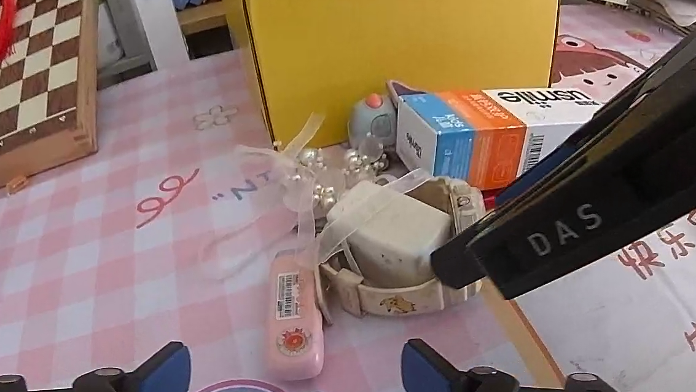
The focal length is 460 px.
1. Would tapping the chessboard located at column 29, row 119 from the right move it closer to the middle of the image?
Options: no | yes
no
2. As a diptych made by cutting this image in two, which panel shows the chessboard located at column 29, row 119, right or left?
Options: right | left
left
